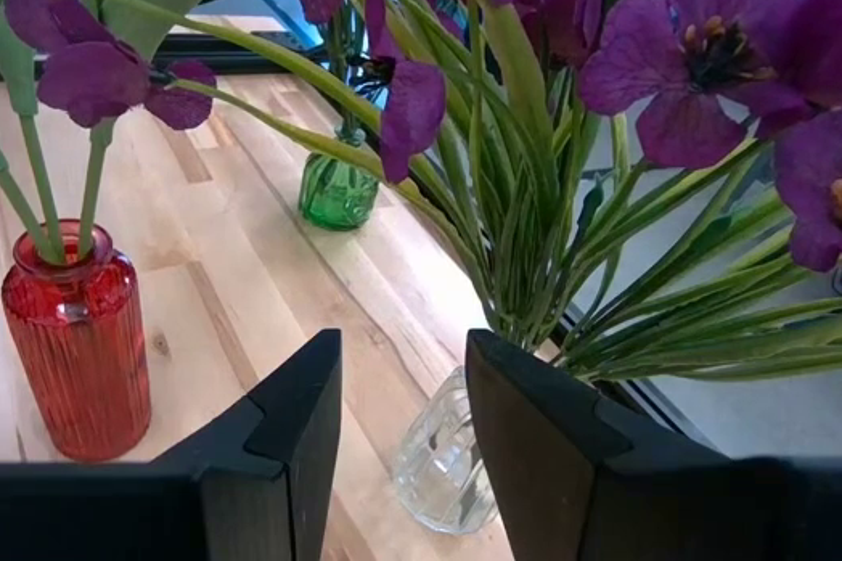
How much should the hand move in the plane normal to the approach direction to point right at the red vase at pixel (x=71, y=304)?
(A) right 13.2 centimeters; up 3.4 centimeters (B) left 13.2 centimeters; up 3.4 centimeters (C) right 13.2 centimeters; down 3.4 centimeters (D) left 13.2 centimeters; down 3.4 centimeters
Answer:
D
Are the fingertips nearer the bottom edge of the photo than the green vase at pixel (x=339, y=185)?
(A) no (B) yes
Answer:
B
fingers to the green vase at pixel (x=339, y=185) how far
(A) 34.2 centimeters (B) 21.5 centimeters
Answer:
A
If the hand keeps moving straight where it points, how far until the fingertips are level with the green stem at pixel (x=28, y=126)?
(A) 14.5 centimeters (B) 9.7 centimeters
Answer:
B
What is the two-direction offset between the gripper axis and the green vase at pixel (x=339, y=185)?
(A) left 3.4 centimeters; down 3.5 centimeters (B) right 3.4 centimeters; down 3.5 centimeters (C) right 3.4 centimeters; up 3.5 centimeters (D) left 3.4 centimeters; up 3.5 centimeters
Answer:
A
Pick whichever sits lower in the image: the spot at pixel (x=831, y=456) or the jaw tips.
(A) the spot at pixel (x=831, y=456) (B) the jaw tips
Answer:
A
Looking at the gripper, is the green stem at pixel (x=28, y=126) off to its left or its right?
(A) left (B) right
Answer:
A
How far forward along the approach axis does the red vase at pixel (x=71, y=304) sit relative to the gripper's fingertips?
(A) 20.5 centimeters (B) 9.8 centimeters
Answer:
B
